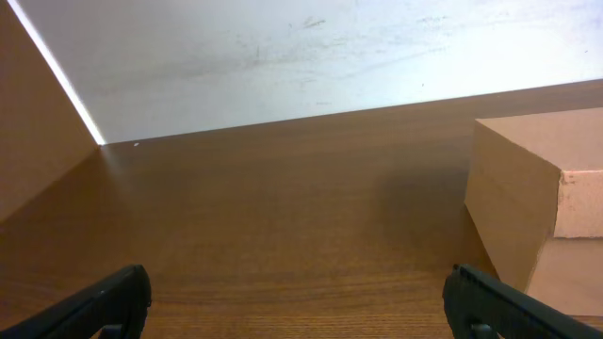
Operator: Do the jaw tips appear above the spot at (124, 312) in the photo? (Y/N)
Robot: Y.
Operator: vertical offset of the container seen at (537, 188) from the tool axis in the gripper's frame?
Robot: Down by 2.0 cm.
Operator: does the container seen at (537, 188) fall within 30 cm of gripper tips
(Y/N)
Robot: Y.
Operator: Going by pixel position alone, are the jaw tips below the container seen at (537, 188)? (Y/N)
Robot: Y.
